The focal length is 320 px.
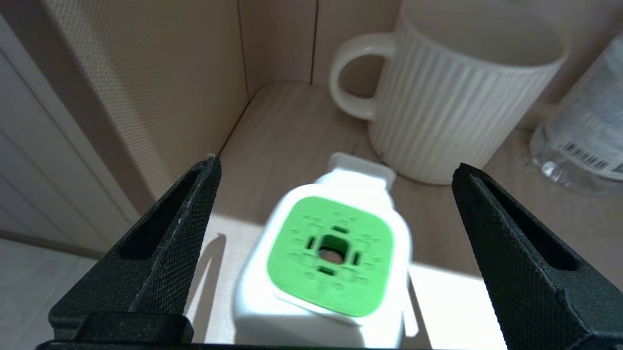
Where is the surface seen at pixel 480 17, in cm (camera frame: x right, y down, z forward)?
(10.6, -10.2, 19.7)

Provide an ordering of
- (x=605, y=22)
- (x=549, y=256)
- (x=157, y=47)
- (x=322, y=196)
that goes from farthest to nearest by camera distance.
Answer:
(x=605, y=22), (x=157, y=47), (x=322, y=196), (x=549, y=256)

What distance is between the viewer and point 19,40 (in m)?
0.098

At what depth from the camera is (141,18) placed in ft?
0.422

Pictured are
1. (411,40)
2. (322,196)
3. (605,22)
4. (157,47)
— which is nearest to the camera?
(322,196)

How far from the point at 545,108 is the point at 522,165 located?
54 mm

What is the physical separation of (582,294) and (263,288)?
0.252 ft

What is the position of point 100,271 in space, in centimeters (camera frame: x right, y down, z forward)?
(-4.8, 2.1, 7.2)

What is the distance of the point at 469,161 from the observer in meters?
0.205

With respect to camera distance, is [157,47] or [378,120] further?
[378,120]

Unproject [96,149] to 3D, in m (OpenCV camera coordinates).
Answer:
(-0.095, -0.013, 0.140)

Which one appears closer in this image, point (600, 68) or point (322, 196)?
point (322, 196)

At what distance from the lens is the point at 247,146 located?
9.49 inches

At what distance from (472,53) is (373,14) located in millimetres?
103

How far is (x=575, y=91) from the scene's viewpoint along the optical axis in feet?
0.691

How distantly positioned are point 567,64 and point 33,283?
129.2 centimetres

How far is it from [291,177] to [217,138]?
60 mm

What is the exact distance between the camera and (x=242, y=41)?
0.756ft

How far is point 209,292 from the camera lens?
175mm

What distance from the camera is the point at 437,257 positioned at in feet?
0.646

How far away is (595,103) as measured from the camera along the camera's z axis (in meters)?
0.194

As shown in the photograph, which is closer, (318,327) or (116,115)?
(318,327)

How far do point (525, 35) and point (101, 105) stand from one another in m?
0.229
